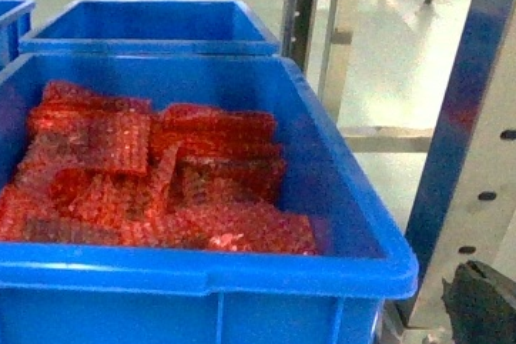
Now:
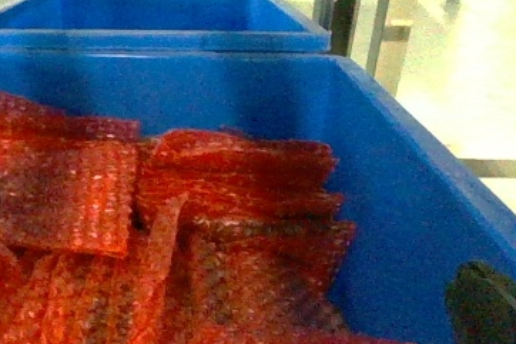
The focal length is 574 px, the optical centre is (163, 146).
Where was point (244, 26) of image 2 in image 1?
[227, 33]
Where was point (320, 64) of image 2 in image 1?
[271, 63]
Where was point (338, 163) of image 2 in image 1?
[277, 126]
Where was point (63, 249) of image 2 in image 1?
[108, 170]
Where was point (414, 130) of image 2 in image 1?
[312, 101]
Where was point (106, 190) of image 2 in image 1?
[132, 139]
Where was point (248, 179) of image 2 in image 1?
[221, 134]
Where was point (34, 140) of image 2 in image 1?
[83, 111]
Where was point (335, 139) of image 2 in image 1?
[280, 112]
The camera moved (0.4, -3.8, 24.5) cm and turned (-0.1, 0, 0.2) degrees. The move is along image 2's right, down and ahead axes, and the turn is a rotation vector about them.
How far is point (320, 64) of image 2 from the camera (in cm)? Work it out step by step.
Match in image 1: (271, 63)
Lens distortion: small
With the camera's turn undone = (271, 63) rotated by (0.1, 0, -0.2) degrees = (271, 62)
Parallax in x = 271 − 320 = -49 px
Pixels from centre = 271 − 163 = 108 px
Depth = (focal length × move right − pixels from centre × move ahead) ÷ parallax = (574 × 0.4 − 108 × 24.5) ÷ (-49) = (229.6 − 2646) ÷ (-49) = -2416.4 ÷ (-49) = 49.3 cm
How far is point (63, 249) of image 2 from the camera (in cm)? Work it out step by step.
Match in image 1: (108, 170)
Lens distortion: small
With the camera's turn undone = (108, 170) rotated by (0.1, 0, -0.2) degrees = (108, 169)
Parallax in y = 169 − 249 = -80 px
Pixels from centre = 169 − 146 = 23 px
Depth = (focal length × move down − pixels from centre × move ahead) ÷ parallax = (574 × (-3.8) − 23 × 24.5) ÷ (-80) = (-2181.2 − 563.5) ÷ (-80) = -2744.7 ÷ (-80) = 34.3 cm
